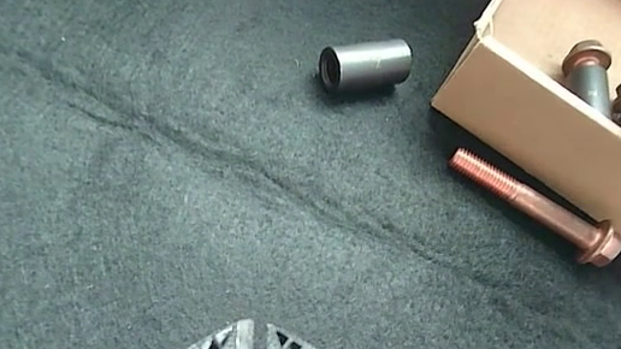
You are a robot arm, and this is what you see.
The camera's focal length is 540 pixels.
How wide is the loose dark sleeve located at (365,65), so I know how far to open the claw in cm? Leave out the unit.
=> 2.0
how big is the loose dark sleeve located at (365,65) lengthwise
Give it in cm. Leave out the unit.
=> 3.8
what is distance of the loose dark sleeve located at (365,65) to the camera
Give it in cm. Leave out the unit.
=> 21.5
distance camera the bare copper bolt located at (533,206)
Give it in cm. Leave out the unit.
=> 22.3
